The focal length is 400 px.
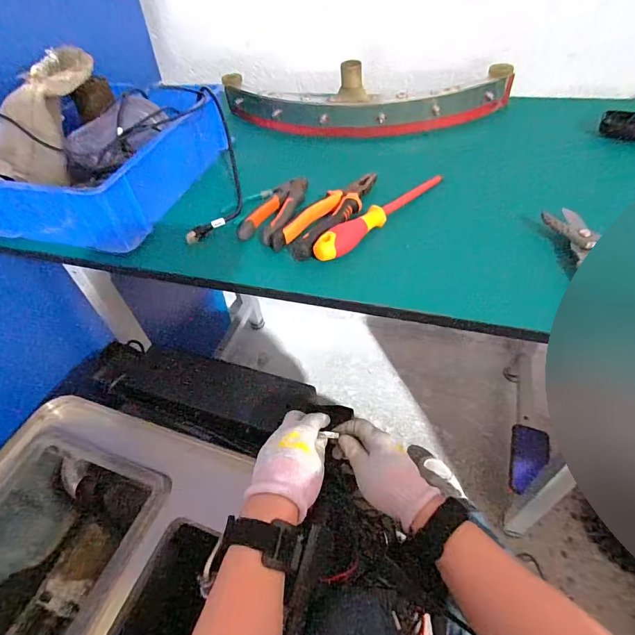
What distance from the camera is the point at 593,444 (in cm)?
98.7

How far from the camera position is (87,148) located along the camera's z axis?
526 mm

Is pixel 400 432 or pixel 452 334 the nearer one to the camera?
pixel 400 432

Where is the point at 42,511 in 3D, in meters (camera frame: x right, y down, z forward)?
(-0.382, 0.270, 0.552)

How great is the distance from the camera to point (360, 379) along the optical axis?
4.129 ft

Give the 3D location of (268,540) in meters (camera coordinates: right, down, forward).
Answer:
(-0.041, 0.187, 0.332)

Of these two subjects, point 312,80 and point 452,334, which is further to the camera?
point 452,334

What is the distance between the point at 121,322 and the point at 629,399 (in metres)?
1.092

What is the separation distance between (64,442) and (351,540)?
42.1 cm

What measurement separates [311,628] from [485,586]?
0.996 feet

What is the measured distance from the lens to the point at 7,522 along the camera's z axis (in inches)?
19.64

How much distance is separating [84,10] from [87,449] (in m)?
0.691

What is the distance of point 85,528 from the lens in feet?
1.917

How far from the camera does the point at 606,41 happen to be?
2.232ft

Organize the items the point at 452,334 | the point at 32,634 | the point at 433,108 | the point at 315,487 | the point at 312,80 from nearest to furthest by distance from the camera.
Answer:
1. the point at 315,487
2. the point at 32,634
3. the point at 433,108
4. the point at 312,80
5. the point at 452,334

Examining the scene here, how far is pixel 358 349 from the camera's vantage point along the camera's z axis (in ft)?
4.354

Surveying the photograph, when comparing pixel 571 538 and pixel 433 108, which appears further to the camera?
pixel 571 538

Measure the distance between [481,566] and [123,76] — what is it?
3.031ft

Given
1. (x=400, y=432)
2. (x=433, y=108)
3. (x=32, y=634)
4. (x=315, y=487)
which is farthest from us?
(x=400, y=432)

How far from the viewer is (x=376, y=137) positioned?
72.6 cm

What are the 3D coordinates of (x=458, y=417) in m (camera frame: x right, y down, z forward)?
(0.419, 0.299, 1.180)

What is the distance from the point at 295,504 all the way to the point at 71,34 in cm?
78.3

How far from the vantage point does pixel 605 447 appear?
0.962m
